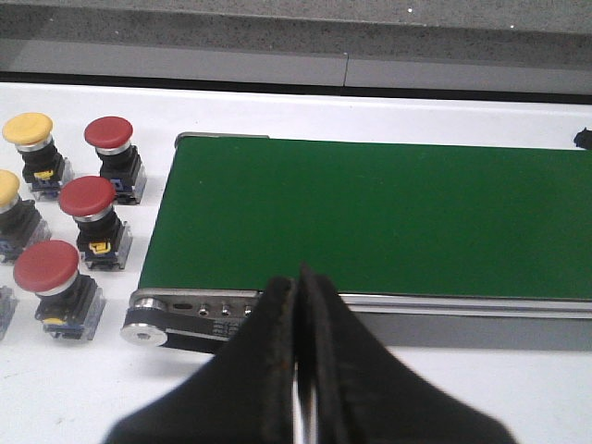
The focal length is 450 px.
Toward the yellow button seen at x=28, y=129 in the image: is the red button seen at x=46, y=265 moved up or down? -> Up
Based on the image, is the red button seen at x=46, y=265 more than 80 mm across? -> No
